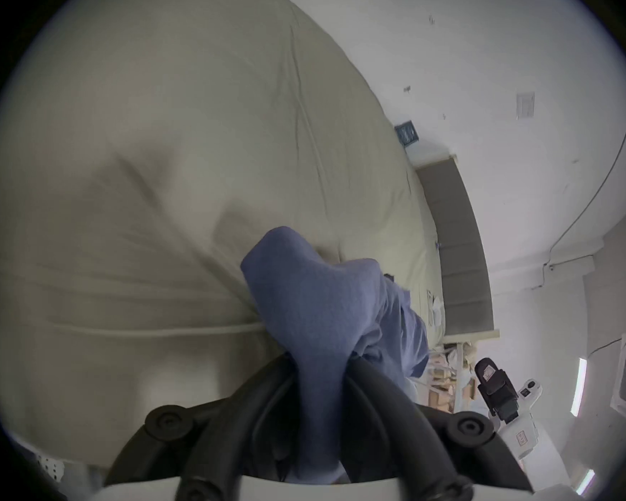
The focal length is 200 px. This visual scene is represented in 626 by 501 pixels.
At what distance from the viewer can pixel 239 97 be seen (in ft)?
0.431

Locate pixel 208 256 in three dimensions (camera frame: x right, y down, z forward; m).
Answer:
(-0.056, 0.003, 0.100)

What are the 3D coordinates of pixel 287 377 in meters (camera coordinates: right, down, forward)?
(-0.011, 0.052, 0.073)

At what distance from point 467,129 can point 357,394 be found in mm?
1564

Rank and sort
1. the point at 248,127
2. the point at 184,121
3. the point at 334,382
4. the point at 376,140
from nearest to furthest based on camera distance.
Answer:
the point at 334,382 → the point at 184,121 → the point at 248,127 → the point at 376,140

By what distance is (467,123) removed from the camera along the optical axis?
882mm

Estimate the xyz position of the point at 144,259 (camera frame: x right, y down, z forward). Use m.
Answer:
(-0.077, 0.003, 0.073)

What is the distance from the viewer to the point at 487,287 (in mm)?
793

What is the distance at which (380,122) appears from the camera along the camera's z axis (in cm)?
61.3

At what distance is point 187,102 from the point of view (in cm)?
9.6

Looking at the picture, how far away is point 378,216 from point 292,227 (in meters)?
0.222

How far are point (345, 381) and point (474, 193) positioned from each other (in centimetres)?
216.1

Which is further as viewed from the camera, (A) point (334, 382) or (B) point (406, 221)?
(B) point (406, 221)

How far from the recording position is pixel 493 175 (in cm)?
121.8

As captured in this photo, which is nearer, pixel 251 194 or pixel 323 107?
pixel 251 194

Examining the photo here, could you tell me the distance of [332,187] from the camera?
223 mm

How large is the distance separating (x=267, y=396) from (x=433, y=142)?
1553mm

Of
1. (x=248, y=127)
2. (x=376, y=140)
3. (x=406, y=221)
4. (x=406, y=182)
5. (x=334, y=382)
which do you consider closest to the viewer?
(x=334, y=382)

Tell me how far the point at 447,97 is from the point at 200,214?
4.421 ft

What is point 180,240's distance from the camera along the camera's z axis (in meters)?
0.089

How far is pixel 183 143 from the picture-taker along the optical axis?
0.313ft

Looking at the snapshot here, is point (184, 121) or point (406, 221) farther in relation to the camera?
point (406, 221)

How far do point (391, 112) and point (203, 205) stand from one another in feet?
4.148
